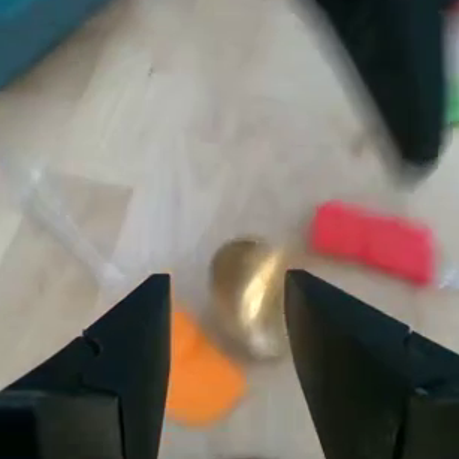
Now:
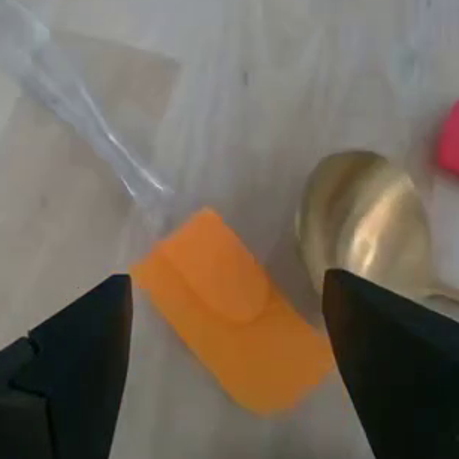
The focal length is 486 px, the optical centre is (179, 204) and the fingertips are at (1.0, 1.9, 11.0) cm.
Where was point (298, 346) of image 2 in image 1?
[218, 375]
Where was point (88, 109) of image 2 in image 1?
[69, 226]
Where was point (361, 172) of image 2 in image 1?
[262, 255]
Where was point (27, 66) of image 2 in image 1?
[28, 199]
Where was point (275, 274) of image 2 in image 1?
[199, 325]
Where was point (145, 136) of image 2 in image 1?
[108, 241]
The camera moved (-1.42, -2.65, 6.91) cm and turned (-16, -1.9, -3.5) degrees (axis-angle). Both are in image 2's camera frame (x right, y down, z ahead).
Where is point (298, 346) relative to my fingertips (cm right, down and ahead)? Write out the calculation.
Match in image 1: (218, 375)
Lens distortion: small
With the camera's turn undone = (218, 375) rotated by (16, 1.9, 3.5) degrees = (226, 235)
Disparity in y = 235 - 346 = -111 px
Pixels from centre = 235 - 204 = 31 px
Depth = (focal length * move down - pixels from centre * move ahead) / disparity = (486 * (-2.65) - 31 * 6.91) / (-111) = (-1287.9 - 214.21) / (-111) = -1502.11 / (-111) = 13.5 cm
Right of the camera = (x - centre x) * depth / focal length = (298 - 179) * 13.5 / 486 = 3.3 cm
Down from the camera = (y - centre y) * depth / focal length = (346 - 204) * 13.5 / 486 = 3.9 cm
Offset = (right, down, depth) - fingertips = (3.3, 3.9, 13.5) - (1.0, 1.9, 11.0) = (2.3, 2.0, 2.5) cm
Would closing now pinch that exact spot? no
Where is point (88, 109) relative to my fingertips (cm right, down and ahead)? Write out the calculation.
Match in image 1: (69, 226)
Lens distortion: small
With the camera's turn undone = (69, 226) rotated by (16, 1.9, 3.5) degrees = (86, 82)
Disparity in y = 82 - 109 = -27 px
Pixels from centre = 82 - 204 = -122 px
Depth = (focal length * move down - pixels from centre * move ahead) / disparity = (486 * (-2.65) - (-122) * 6.91) / (-27) = (-1287.9 - (-843.02)) / (-27) = -444.88 / (-27) = 16.5 cm
Right of the camera = (x - centre x) * depth / focal length = (88 - 179) * 16.5 / 486 = -3.1 cm
Down from the camera = (y - centre y) * depth / focal length = (109 - 204) * 16.5 / 486 = -3.2 cm
Offset = (right, down, depth) - fingertips = (-3.1, -3.2, 16.5) - (1.0, 1.9, 11.0) = (-4.1, -5.1, 5.5) cm
Would closing now pinch that exact spot? no
